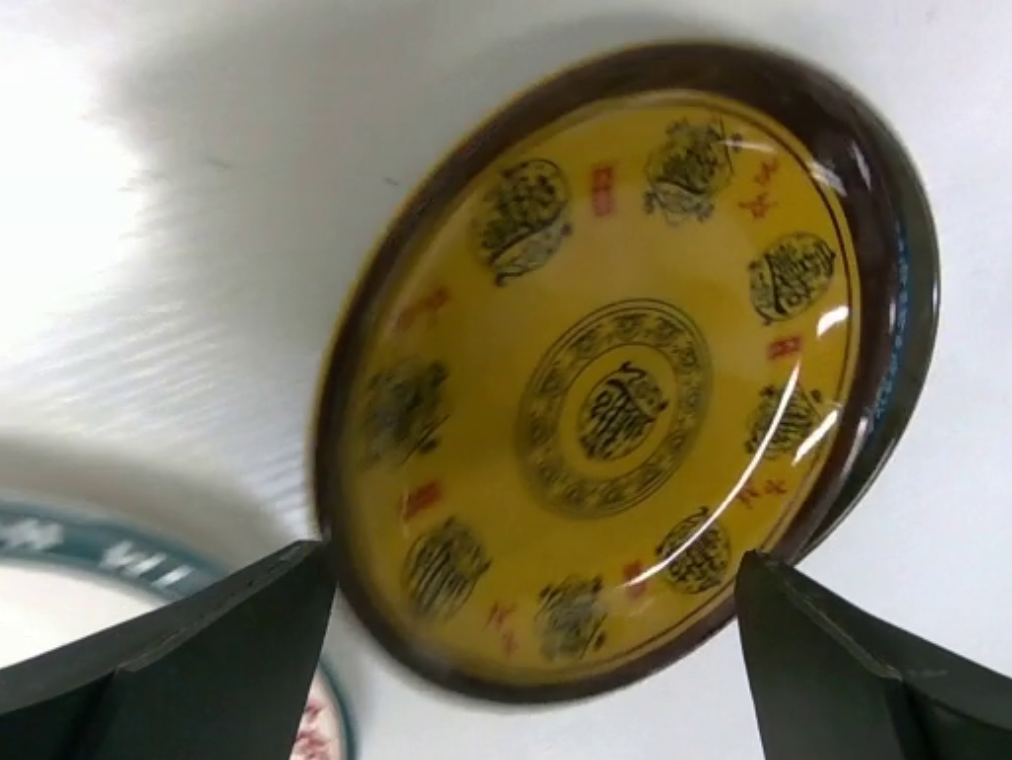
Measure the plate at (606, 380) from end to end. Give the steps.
True span ≈ 15.2 cm
Opposite edges: (355, 608), (875, 121)
Span in the image = sqrt((875 - 355)^2 + (608 - 121)^2) = 712 px
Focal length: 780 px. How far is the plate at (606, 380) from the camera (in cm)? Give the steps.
Depth = focal length * true span / span in the image = 780 * 15.2 / 712 = 16.7 cm
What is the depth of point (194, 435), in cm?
17.9
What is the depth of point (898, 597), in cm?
28.1
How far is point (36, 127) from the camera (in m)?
0.142
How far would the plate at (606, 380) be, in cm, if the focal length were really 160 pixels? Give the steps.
Depth = focal length * true span / span in the image = 160 * 15.2 / 712 = 3.4 cm
